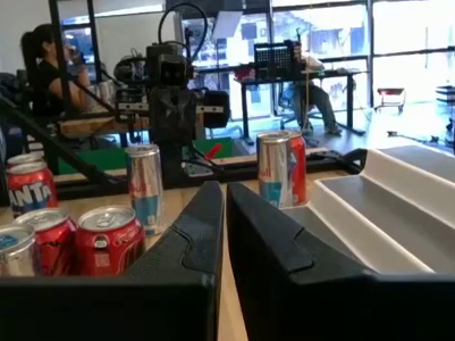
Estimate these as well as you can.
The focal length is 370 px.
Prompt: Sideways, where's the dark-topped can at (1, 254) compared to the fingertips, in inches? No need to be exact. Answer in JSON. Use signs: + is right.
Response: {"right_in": -6}

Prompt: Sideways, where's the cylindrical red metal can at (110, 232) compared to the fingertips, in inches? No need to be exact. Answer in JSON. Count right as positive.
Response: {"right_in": -3}

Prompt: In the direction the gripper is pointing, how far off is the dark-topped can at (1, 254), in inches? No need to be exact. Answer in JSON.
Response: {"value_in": 5}

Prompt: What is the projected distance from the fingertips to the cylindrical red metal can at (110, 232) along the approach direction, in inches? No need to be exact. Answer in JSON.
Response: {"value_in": 7}

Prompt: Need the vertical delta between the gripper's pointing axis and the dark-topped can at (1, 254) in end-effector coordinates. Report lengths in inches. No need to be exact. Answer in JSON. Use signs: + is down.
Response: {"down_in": 5}

